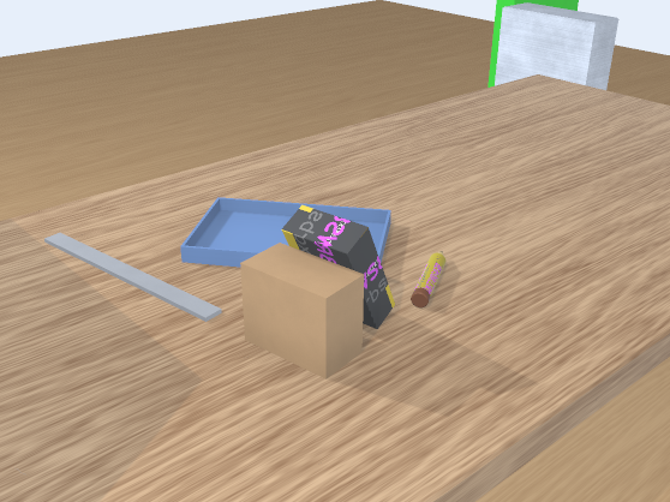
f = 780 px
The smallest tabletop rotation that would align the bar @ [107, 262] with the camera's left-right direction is 39°.
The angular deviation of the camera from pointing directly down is 63°.
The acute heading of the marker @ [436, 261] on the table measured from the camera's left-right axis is 72°.
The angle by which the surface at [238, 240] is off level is 0°.
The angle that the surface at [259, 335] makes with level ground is 90°.
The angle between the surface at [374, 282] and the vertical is 0°.
